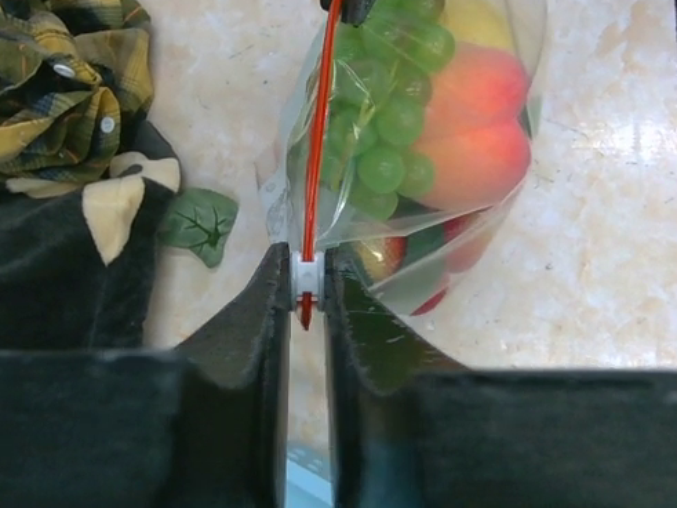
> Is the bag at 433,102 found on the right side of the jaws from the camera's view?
Yes
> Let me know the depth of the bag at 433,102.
0.206 meters
